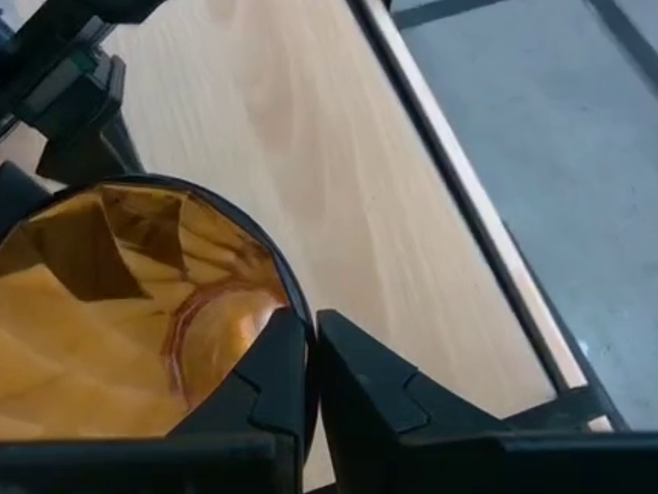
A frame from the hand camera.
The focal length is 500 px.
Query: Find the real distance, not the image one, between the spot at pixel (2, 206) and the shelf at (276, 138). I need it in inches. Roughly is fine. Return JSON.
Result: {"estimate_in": 6}
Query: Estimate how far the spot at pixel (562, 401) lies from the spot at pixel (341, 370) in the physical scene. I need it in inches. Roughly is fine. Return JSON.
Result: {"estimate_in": 6}
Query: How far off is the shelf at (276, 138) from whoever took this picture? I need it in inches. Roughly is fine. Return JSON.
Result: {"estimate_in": 10}
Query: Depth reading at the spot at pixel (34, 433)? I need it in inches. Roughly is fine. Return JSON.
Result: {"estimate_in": 4}
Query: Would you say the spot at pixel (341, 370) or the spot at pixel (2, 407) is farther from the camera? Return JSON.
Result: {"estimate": "spot at pixel (2, 407)"}
